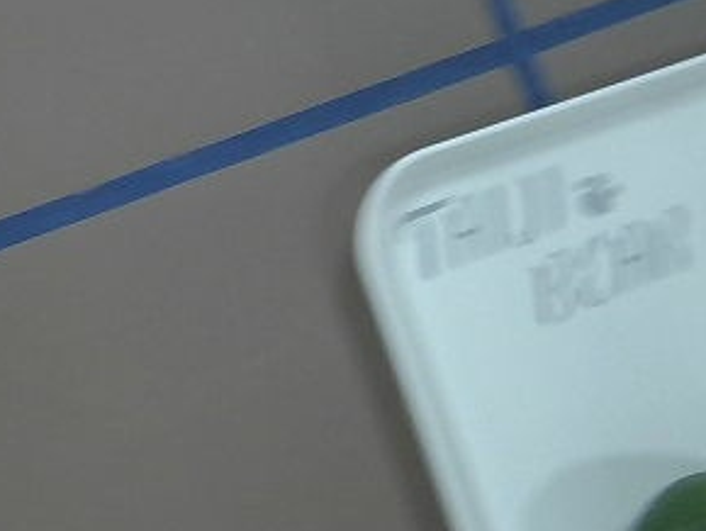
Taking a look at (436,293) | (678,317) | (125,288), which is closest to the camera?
(125,288)

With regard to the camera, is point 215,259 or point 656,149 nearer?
point 215,259

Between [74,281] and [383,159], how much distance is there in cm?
11.7

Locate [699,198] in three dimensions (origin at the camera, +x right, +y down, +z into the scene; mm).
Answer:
(127, -25, 438)

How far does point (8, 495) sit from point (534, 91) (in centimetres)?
23.6

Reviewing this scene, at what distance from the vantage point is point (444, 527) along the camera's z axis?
1.261ft

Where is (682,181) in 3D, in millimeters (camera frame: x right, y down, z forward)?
(120, -31, 438)

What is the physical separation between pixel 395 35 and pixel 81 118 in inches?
4.67

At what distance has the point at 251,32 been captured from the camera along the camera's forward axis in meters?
0.40

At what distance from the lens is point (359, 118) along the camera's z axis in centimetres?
40.4

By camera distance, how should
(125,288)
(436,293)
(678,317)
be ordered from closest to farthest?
(125,288) < (436,293) < (678,317)

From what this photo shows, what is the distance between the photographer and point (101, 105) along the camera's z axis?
1.230ft

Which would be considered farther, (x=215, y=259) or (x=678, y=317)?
(x=678, y=317)

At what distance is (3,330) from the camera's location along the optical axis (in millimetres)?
351

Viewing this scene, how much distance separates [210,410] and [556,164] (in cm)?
15.6

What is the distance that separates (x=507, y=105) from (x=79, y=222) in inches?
6.40

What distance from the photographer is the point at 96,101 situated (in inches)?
14.75

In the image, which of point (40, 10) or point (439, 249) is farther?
point (439, 249)

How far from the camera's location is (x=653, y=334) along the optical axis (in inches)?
16.56

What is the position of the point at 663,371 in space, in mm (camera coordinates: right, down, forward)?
(109, 38, 419)

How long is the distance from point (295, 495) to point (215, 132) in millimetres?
125

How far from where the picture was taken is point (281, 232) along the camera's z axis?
1.265 feet

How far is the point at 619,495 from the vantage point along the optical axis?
0.40 meters
